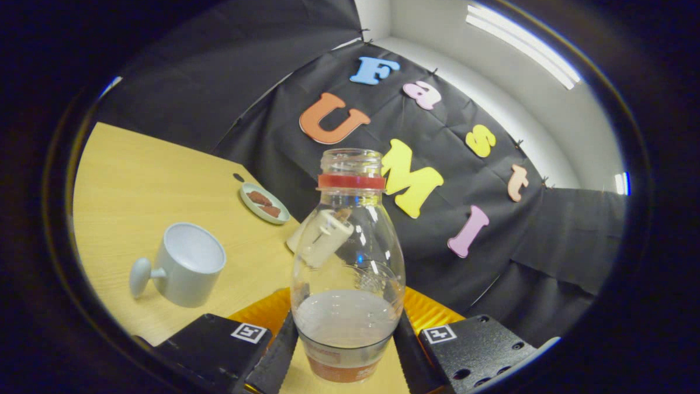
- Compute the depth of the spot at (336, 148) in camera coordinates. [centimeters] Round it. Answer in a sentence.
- The spot at (336, 148) sits about 88 cm away.
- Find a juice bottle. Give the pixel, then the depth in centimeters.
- (347, 266), 8 cm
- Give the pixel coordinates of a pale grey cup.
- (189, 263)
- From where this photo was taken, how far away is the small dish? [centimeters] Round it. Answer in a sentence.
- The depth is 62 cm.
